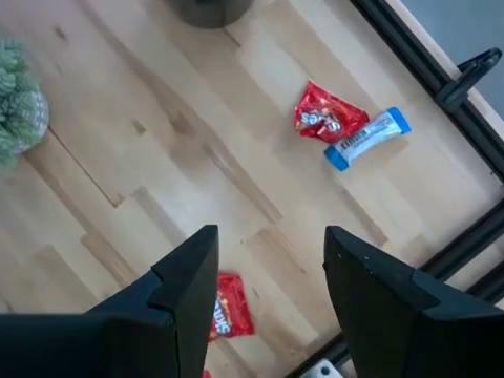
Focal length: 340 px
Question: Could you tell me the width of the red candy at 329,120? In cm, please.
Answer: 6.9 cm

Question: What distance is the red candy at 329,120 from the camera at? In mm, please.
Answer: 372 mm

